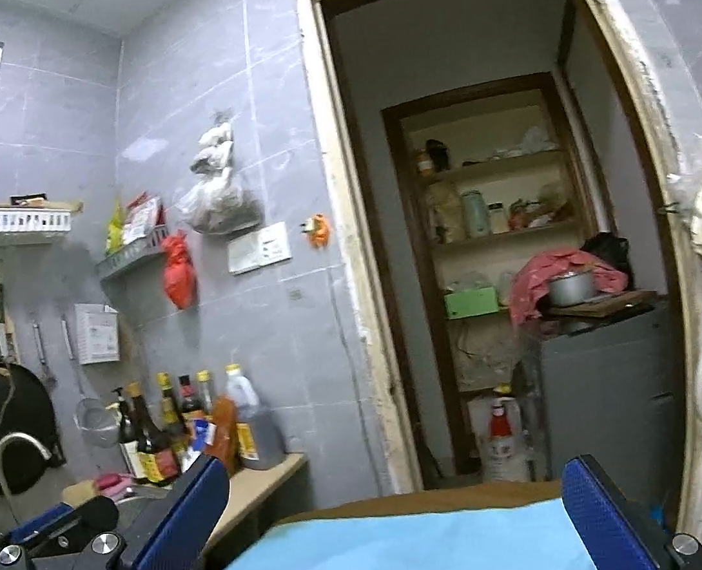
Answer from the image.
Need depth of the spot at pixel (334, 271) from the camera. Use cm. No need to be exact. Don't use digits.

eighty-six centimetres

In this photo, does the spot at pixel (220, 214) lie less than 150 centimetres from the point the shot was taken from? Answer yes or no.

yes

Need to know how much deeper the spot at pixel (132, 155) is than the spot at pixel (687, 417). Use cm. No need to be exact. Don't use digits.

fifty-one centimetres

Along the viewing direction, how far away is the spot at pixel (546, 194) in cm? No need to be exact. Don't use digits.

one hundred eighty-eight centimetres

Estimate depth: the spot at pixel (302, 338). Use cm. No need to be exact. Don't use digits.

eighty-nine centimetres

